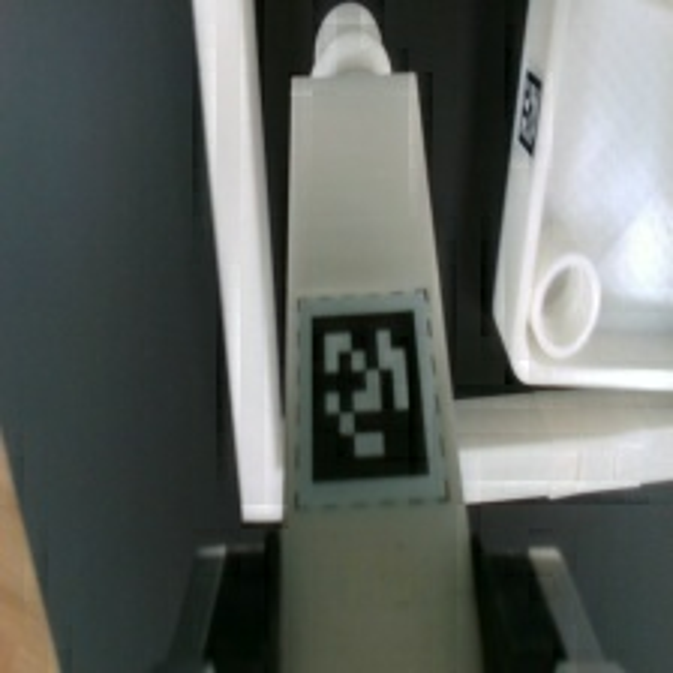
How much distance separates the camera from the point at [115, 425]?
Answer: 289 mm.
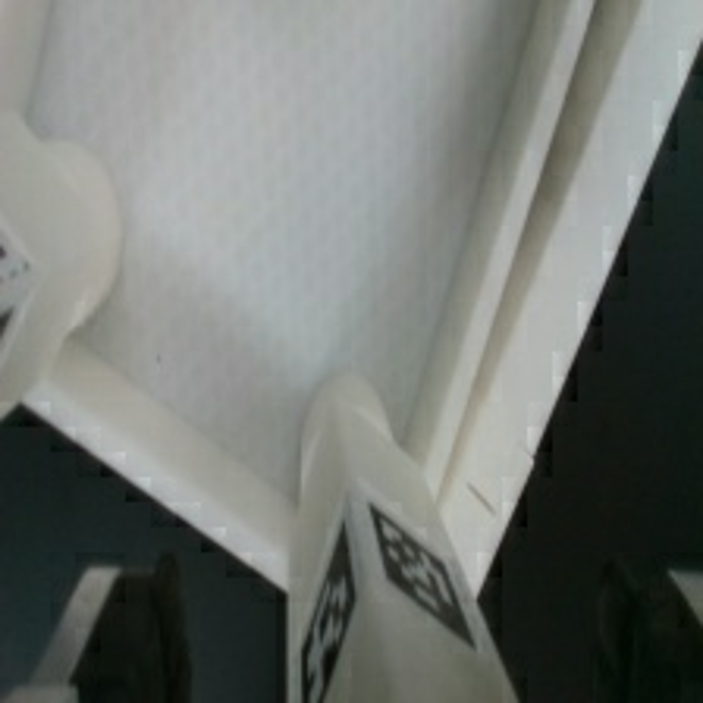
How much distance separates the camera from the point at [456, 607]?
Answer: 102 mm.
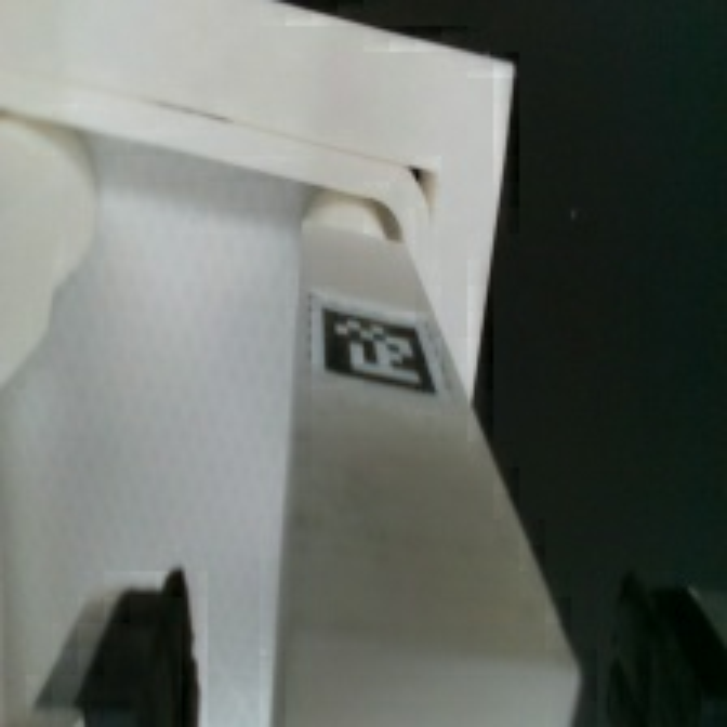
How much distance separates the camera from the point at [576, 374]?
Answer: 208 mm.
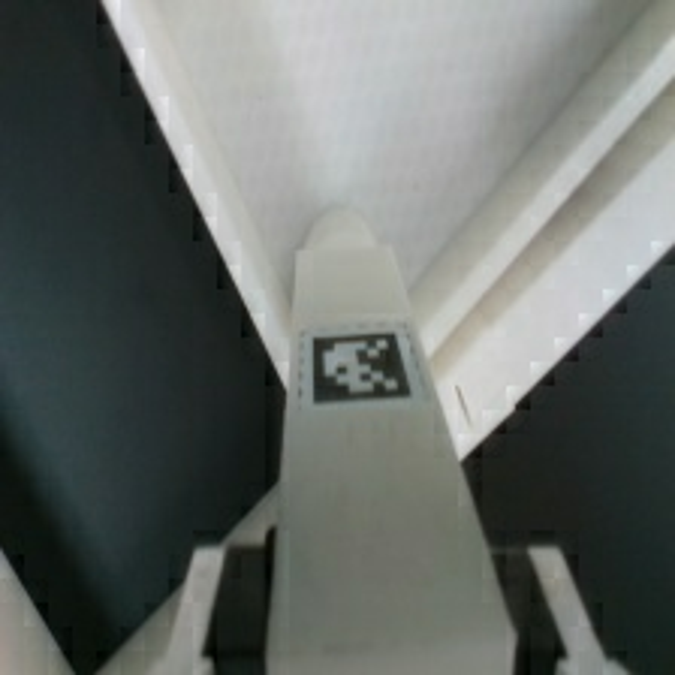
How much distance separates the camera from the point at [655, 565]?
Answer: 226 mm.
